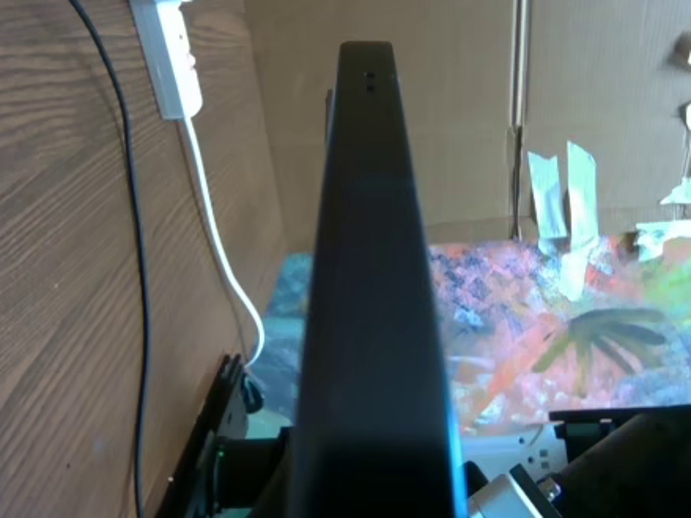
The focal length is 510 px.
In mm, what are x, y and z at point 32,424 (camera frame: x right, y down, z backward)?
(-182, 96, -304)

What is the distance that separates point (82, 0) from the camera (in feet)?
1.249

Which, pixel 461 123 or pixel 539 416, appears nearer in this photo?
pixel 461 123

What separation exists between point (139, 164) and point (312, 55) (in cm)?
49.2

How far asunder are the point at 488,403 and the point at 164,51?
1.029m

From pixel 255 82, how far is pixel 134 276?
532 mm

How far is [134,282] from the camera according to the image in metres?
0.430

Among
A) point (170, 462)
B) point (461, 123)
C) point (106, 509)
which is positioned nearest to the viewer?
point (106, 509)

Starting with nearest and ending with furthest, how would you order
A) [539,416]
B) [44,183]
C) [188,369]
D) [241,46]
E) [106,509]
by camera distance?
[44,183] → [106,509] → [188,369] → [241,46] → [539,416]

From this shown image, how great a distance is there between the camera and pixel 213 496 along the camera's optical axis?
0.062m

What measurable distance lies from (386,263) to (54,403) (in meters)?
0.329

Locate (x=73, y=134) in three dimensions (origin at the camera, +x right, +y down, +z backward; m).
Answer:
(-0.189, -0.087, -0.362)

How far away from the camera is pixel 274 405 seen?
1143 millimetres

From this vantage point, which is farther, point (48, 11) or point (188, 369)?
point (188, 369)

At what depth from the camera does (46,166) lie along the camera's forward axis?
1.090 ft

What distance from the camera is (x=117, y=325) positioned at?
399 mm

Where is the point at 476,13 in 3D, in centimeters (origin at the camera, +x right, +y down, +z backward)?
(21.1, -39.5, -80.6)

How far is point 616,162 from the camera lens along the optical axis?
904 mm

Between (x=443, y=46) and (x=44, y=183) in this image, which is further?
(x=443, y=46)

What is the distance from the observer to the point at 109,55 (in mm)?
412

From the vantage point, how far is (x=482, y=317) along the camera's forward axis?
1.077 metres

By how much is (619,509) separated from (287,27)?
816 mm

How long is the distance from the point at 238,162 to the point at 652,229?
30.89 inches
